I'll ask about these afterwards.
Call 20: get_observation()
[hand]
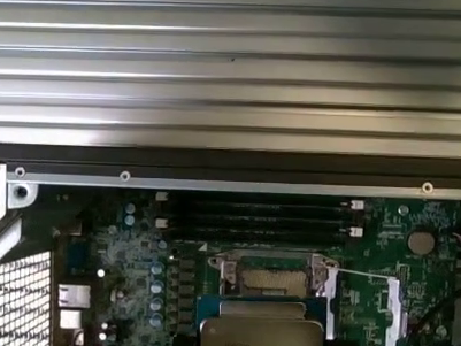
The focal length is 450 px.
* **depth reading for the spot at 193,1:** 39.3 cm
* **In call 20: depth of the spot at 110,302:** 35.8 cm
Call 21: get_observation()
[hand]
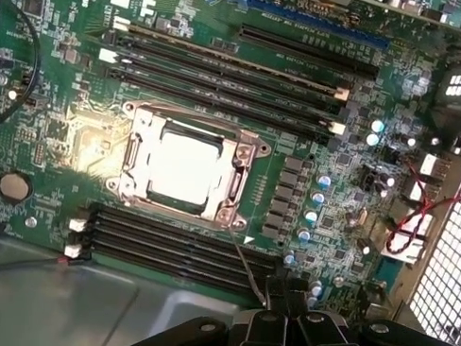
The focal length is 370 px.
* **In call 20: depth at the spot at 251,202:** 35.6 cm
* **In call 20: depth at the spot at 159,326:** 35.4 cm
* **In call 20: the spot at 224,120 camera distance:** 38.3 cm
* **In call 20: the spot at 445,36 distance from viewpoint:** 38.3 cm
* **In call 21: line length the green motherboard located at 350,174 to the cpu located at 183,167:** 11.3 cm
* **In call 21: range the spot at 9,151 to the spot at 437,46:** 28.1 cm
